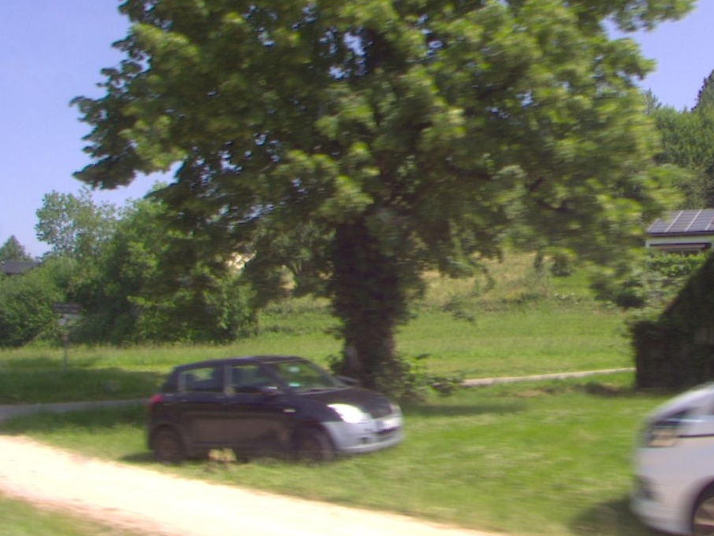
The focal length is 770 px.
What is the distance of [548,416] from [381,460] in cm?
397

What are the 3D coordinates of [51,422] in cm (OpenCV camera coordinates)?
(-631, 314, 1700)

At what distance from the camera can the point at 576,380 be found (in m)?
24.7

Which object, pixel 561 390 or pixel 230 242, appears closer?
pixel 230 242

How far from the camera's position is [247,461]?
35.8ft

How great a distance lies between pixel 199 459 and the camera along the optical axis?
11460 mm

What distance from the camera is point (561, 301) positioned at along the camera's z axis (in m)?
66.4

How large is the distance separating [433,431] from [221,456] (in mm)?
3211

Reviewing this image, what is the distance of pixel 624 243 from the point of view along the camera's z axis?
44.0 feet

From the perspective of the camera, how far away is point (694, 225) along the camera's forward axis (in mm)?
63192

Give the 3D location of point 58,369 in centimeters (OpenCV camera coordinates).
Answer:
(-944, 320, 2617)

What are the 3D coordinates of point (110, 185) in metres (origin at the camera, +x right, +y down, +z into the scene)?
(-5.48, -1.75, 18.70)

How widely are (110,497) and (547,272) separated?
63040 mm

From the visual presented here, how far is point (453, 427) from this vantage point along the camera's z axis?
11729 millimetres

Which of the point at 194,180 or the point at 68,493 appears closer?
the point at 68,493

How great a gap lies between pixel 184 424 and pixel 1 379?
16.4 metres

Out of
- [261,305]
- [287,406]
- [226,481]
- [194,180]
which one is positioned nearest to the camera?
[226,481]

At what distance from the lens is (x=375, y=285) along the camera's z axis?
59.9 feet

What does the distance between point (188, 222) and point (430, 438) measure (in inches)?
436

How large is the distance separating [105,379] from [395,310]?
445 inches

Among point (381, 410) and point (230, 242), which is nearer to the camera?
point (381, 410)

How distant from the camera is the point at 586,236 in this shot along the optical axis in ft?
46.1

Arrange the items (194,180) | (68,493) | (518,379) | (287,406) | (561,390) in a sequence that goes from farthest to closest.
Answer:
1. (518,379)
2. (561,390)
3. (194,180)
4. (287,406)
5. (68,493)
